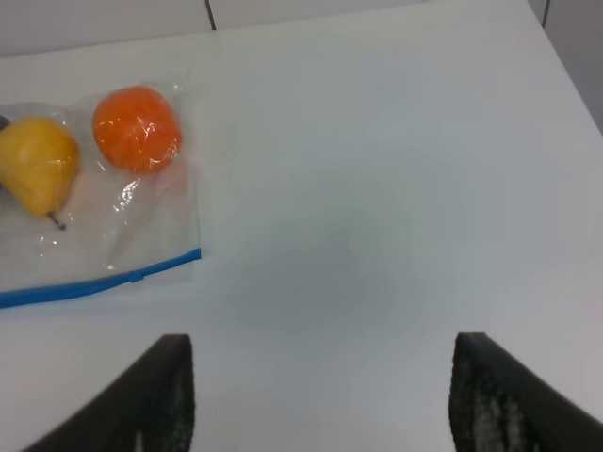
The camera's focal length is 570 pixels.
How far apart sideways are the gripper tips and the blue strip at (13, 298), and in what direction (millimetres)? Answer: 232 mm left
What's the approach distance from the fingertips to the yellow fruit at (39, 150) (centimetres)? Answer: 37.6 cm
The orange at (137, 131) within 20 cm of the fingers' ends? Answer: no
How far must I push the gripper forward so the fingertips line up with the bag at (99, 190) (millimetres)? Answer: 390 mm
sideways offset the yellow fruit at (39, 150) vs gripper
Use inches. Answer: 8.8 in left
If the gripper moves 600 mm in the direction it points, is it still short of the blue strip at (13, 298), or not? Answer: no
